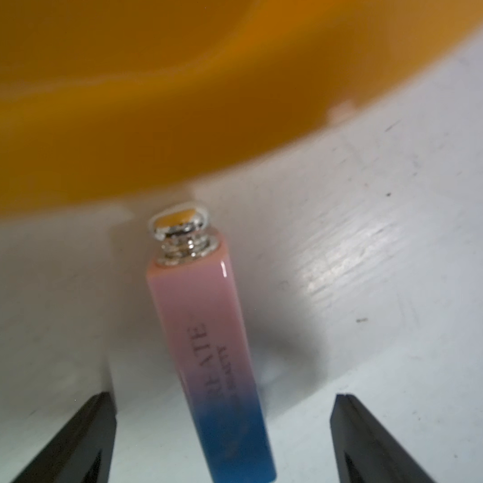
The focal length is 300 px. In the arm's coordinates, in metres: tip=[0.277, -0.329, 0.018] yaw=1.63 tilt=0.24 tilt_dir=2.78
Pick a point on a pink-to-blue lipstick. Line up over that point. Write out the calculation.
Pink-to-blue lipstick: at (210, 360)
Spot straight below the gripper: (234, 410)
Error right in the image ~ -0.007 m
Error up in the image ~ 0.025 m
Image right, in the arm's axes = (cos(yaw), sin(yaw)) = (cos(1.63), sin(1.63)) = (-0.059, 0.998)
Image up, in the arm's axes = (-sin(yaw), cos(yaw)) = (-0.998, -0.059)
Move = error right * image right + error up * image up = -0.007 * (-0.059, 0.998) + 0.025 * (-0.998, -0.059) = (-0.025, -0.008) m
New position = tip + move = (0.277, -0.329) + (-0.025, -0.008) = (0.252, -0.337) m
Length of the move = sqrt((-0.025)**2 + (-0.008)**2) = 0.026 m
Lined up to begin with (within 0.02 m)? 0.026 >= 0.02, so no
